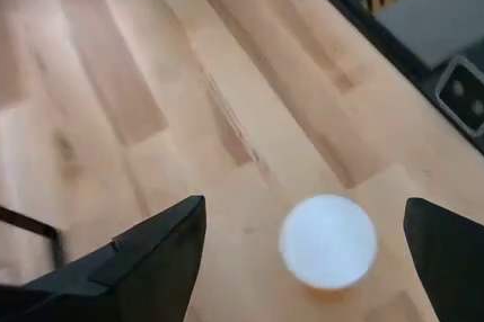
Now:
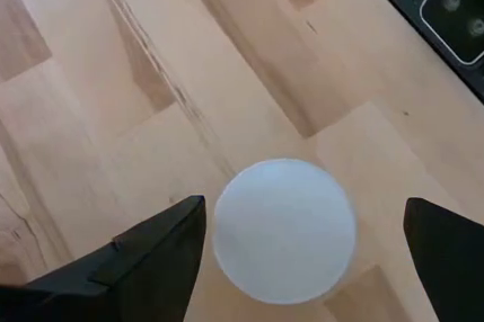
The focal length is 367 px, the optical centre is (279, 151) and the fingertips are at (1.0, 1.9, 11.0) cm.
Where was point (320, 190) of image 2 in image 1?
[353, 217]
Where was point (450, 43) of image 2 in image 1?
[463, 119]
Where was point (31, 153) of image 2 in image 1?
[150, 194]
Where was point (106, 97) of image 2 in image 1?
[203, 157]
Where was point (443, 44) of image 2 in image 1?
[458, 119]
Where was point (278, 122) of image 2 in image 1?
[327, 178]
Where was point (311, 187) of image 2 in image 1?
[347, 213]
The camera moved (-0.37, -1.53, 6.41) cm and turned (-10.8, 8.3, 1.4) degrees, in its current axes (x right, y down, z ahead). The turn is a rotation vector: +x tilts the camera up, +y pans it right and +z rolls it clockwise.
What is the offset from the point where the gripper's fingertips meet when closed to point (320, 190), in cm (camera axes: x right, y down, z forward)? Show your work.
Match in image 1: (353, 217)
Lens distortion: small
Without the rotation = (353, 217) rotated by (10.8, -8.3, -1.4) degrees = (299, 145)
Disparity in y = 145 - 190 = -45 px
Pixels from centre = 145 - 151 = -6 px
Depth = (focal length · move down - pixels from centre · move ahead) / disparity = (367 · (-1.53) - (-6) · 6.41) / (-45) = (-561.51 - (-38.46)) / (-45) = -523.05 / (-45) = 11.6 cm
Right of the camera = (x - centre x) · depth / focal length = (320 - 279) · 11.6 / 367 = 1.3 cm
Down from the camera = (y - centre y) · depth / focal length = (190 - 151) · 11.6 / 367 = 1.2 cm
Offset = (right, down, depth) - fingertips = (1.3, 1.2, 11.6) - (1.0, 1.9, 11.0) = (0.3, -0.7, 0.6) cm
Would the fingertips close on that exact spot? maybe
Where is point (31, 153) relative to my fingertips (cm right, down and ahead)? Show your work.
Match in image 1: (150, 194)
Lens distortion: small
Without the rotation = (150, 194) rotated by (10.8, -8.3, -1.4) degrees = (88, 129)
Disparity in x = 88 - 31 = 57 px
Pixels from centre = 88 - 279 = -191 px
Depth = (focal length · move right - pixels from centre · move ahead) / disparity = (367 · (-0.37) - (-191) · 6.41) / 57 = (-135.79 - (-1224.31)) / 57 = 1088.52 / 57 = 19.1 cm
Right of the camera ≈ -13.1 cm
Down from the camera ≈ 0.1 cm
Offset = (right, down, depth) - fingertips = (-13.1, 0.1, 19.1) - (1.0, 1.9, 11.0) = (-14.1, -1.8, 8.1) cm
Would the fingertips close on that exact spot? no
